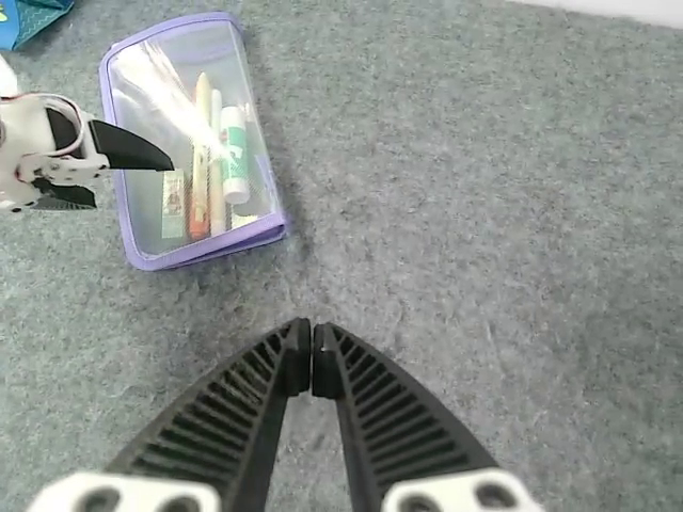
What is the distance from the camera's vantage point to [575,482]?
0.276 metres

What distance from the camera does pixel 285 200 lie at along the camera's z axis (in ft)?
1.222

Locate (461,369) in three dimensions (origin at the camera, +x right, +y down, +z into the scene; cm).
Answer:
(7.1, 7.2, 30.8)

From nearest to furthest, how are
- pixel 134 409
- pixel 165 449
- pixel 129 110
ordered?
pixel 165 449 → pixel 134 409 → pixel 129 110

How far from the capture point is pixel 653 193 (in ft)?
1.099

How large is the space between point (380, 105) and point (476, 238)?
140 mm

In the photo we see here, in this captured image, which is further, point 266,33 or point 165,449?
point 266,33

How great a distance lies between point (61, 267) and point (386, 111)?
0.284m

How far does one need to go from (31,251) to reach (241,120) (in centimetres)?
19.8

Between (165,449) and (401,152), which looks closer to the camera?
(165,449)

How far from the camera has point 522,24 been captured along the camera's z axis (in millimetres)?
406

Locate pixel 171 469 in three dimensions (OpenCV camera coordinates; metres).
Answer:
(-0.030, 0.036, 0.081)

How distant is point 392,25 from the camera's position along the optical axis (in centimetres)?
42.5

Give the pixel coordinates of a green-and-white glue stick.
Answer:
(236, 155)

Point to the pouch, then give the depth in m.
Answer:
(192, 139), 0.404 m

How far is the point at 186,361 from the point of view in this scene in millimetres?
334

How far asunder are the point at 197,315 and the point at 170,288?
32mm

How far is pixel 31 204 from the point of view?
0.991 feet

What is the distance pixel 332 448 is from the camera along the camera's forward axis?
0.985 ft
